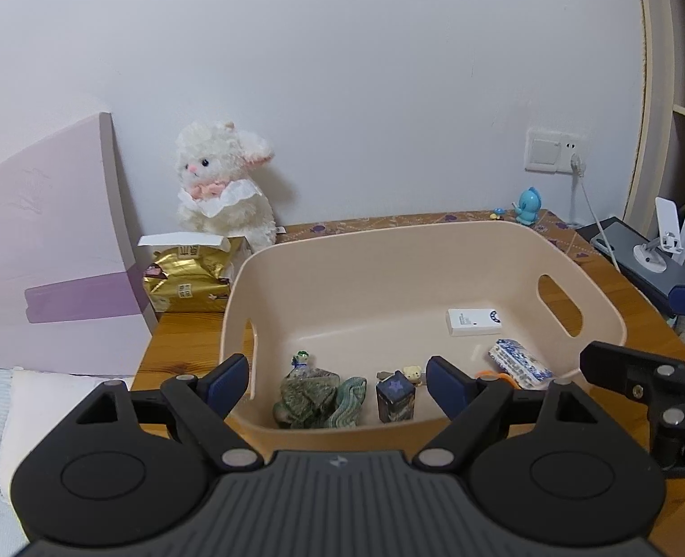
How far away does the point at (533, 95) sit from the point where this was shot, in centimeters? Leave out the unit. 49.0
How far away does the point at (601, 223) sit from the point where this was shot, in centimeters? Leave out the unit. 62.0
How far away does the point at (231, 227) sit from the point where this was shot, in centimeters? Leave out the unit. 45.3
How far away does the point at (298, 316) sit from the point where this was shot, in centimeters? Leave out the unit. 34.5
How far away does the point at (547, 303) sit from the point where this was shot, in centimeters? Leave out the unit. 37.9
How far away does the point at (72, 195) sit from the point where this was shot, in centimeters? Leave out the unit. 43.9
